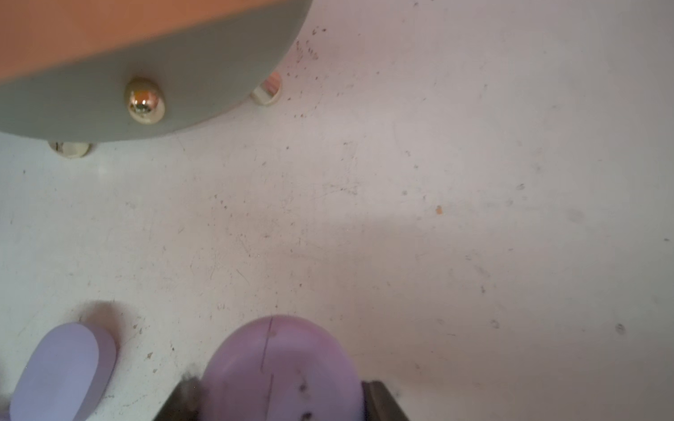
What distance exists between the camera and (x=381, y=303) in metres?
0.204

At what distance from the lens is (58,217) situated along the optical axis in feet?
0.613

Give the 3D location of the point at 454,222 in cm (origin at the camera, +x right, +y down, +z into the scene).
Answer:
(8.0, 0.9, 23.1)

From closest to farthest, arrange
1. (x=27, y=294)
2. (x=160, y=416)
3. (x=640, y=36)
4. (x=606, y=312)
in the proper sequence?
1. (x=160, y=416)
2. (x=27, y=294)
3. (x=606, y=312)
4. (x=640, y=36)

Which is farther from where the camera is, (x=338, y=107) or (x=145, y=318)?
(x=338, y=107)

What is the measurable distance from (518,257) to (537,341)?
0.051 metres

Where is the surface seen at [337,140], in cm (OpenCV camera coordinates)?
(-0.2, -5.0, 24.0)

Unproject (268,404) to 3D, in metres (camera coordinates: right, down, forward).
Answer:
(-0.019, 0.049, 0.077)

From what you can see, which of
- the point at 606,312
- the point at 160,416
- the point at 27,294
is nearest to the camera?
the point at 160,416

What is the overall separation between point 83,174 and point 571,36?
417mm

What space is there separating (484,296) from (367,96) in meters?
0.163

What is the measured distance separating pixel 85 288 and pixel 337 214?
0.180 metres

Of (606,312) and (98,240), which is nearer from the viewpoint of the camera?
(98,240)

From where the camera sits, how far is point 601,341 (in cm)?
21.9

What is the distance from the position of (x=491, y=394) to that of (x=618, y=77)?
0.868ft

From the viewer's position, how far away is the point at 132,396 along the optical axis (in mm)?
160

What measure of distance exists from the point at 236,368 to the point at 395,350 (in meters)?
0.137

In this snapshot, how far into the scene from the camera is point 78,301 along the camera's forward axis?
171 mm

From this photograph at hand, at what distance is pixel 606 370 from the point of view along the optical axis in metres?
0.213

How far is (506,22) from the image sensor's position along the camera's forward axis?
11.93 inches

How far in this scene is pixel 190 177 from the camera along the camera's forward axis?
212mm

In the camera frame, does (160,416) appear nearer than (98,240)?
Yes

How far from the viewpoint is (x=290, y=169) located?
22.6 centimetres
